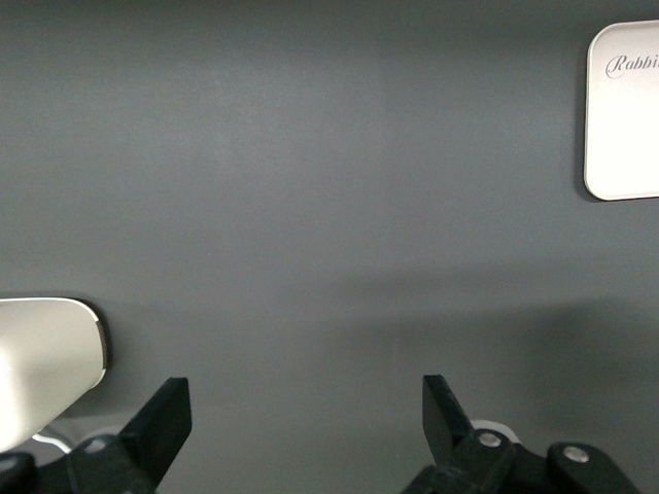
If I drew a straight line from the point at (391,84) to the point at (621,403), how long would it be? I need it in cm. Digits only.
57.2
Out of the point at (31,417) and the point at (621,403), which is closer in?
point at (31,417)
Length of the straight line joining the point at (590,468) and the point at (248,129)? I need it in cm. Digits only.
50.2
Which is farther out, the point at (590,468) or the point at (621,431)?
point at (621,431)
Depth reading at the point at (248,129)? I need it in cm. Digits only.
51.5
